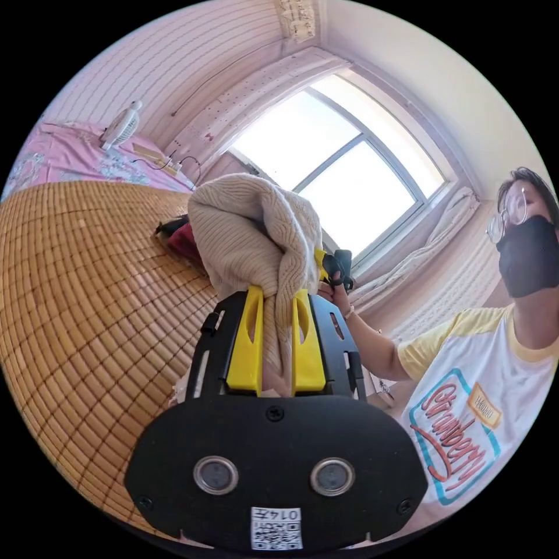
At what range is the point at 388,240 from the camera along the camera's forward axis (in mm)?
1439

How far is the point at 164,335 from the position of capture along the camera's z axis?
26.1cm

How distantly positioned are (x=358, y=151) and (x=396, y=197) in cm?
60.7

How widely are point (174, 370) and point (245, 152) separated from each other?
70.93 inches

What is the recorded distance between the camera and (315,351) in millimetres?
73

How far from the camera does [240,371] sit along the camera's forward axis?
6.4 centimetres

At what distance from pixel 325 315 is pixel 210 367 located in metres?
0.068

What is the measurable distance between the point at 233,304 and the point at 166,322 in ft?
0.938

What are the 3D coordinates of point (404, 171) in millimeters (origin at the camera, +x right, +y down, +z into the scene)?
(1287, -1183, 1163)

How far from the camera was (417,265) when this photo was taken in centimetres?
119.0

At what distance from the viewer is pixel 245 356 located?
7.0 centimetres

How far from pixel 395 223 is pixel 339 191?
0.670 m

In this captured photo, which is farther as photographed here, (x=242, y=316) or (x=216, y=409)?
(x=242, y=316)

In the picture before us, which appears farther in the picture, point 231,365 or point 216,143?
point 216,143

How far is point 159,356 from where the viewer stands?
226mm

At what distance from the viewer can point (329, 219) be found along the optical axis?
1.482 meters

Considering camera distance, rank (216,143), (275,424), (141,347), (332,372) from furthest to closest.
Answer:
(216,143) → (141,347) → (332,372) → (275,424)

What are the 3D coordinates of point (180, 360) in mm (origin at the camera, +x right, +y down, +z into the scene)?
(-193, 142, 260)

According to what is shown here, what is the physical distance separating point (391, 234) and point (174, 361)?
189.1 cm

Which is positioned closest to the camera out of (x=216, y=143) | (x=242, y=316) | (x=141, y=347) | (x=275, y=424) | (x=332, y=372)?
(x=275, y=424)

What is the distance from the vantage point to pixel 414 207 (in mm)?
1272

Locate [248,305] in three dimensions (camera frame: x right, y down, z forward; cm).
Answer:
(-2.0, 1.2, 9.8)

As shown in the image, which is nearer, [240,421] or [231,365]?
[240,421]
